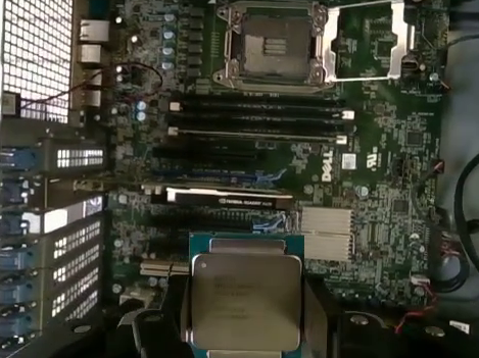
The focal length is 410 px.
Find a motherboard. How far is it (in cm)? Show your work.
Position in the image: (272, 105)
Edges: (99, 119), (439, 125)
Size in pixels = √((439 - 99)² + (125 - 119)²) = 340 px
Actual size ≈ 29.3 cm
Depth = focal length × actual size / size in pixels = 410 × 29.3 / 340 = 35.3 cm
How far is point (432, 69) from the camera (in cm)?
33.9
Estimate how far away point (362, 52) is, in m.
0.342
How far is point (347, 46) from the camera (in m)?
0.343
